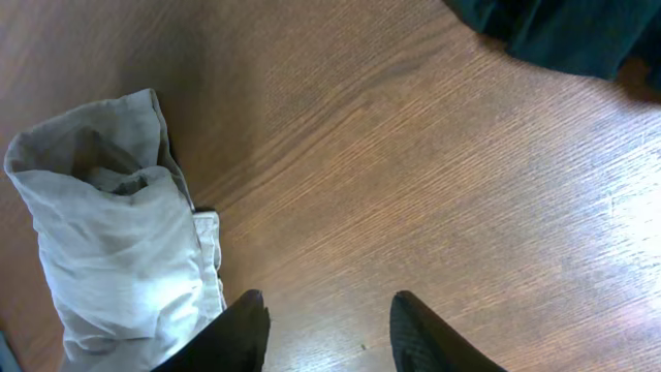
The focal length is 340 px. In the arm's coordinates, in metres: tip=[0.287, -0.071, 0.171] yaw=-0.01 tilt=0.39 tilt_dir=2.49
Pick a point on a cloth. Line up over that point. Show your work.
Cloth: at (129, 249)
Where the gripper would land: (401, 186)
Gap right in the picture ≈ -0.215 m
Gap up in the picture ≈ -0.057 m
Picture right, in the arm's axes = (cos(yaw), sin(yaw)) = (cos(-0.01), sin(-0.01)) = (1.000, -0.010)
Picture up, in the arm's axes = (-sin(yaw), cos(yaw)) = (0.010, 1.000)
Move = gap right × picture right + gap up × picture up = -0.215 × (1.000, -0.010) + (-0.057) × (0.010, 1.000) = (-0.216, -0.055) m
New position = tip + move = (0.287, -0.071) + (-0.216, -0.055) = (0.071, -0.126) m
Length of the move = √((-0.216)² + (-0.055)²) = 0.223 m
Lined up before moving (within 0.02 m)? 0.223 ≥ 0.02, so no
